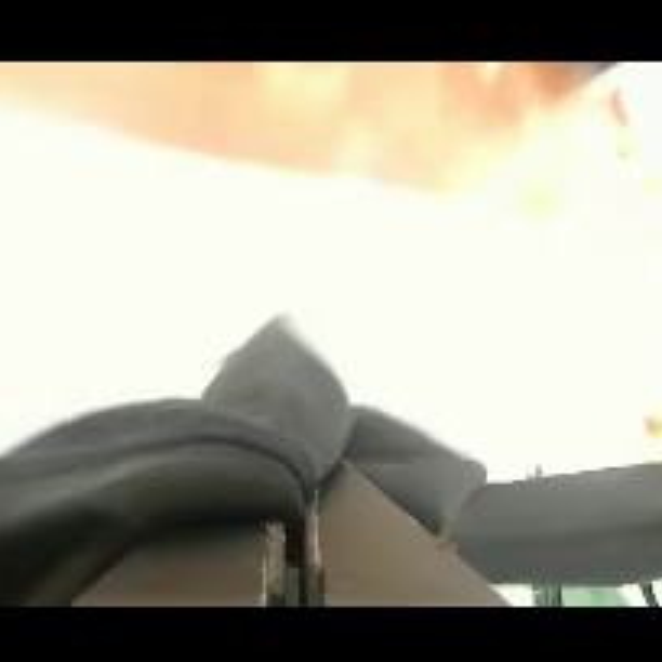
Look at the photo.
Say the depth of pixel (14, 407). Use a full sentence. Answer: The camera is separated from pixel (14, 407) by 52.5 cm.
Figure out whether pixel (215, 306) or pixel (24, 309) is nearer the camera. Use a full sentence. Answer: Of pixel (215, 306) and pixel (24, 309), the one nearer the lens is pixel (24, 309).
Report the depth value at pixel (11, 189). Use a full sentence. Answer: As far as I can tell, pixel (11, 189) is 59.4 cm from the camera.
does pixel (4, 270) sit further than 30 cm away from the lens
(yes/no) Answer: yes
Distance from pixel (24, 309) to pixel (14, 407)? Use a full sentence. Answer: The actual distance between pixel (14, 407) and pixel (24, 309) is close to 8.6 cm.
Is pixel (14, 429) less than 26 cm away from where the picture was taken? (yes/no) Answer: no
Camera-to-pixel (85, 365) range? Use a full sentence. Answer: The estimated depth of pixel (85, 365) from the camera is 58.3 cm.
